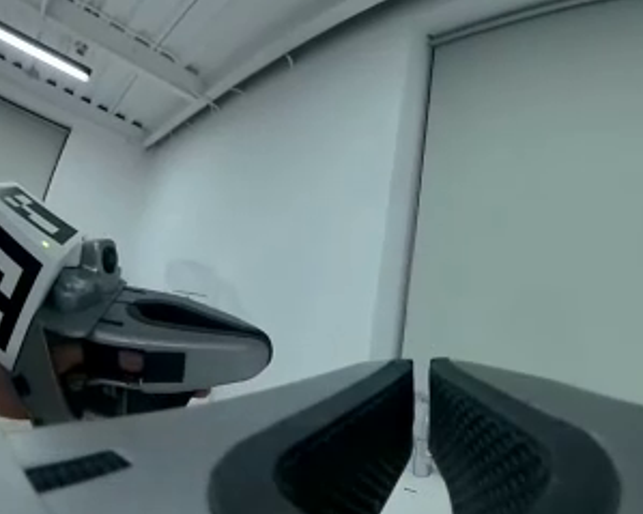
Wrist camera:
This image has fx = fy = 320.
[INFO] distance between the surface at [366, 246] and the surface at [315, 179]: 464 millimetres
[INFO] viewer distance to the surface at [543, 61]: 880 millimetres
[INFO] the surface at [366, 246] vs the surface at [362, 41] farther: the surface at [362, 41]
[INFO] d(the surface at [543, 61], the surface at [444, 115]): 455 millimetres
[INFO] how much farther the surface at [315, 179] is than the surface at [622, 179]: 770 millimetres
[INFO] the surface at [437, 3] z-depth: 1108 millimetres
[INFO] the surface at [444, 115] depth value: 1174 millimetres
